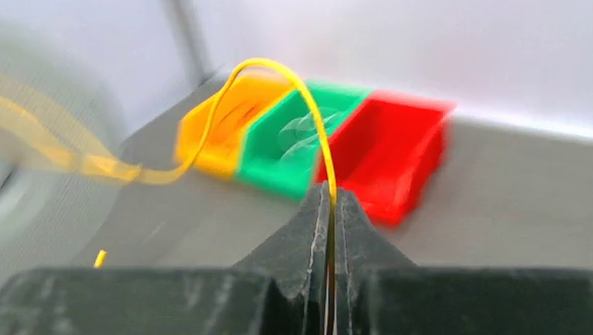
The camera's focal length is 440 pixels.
(1) Does point (251, 154) lie farther from the camera than point (317, 46)? Reply YES or NO.
Solution: NO.
(2) Estimate the camera's range to point (234, 155). Answer in mm.
Solution: Relative to the camera, point (234, 155) sits at a depth of 625 mm.
(3) Tell me the distance between the camera and point (194, 190). Answer in mm.
Solution: As far as I can tell, point (194, 190) is 647 mm from the camera.
(4) How far is point (435, 253) to point (401, 87), in mm?
Solution: The distance of point (435, 253) from point (401, 87) is about 356 mm.
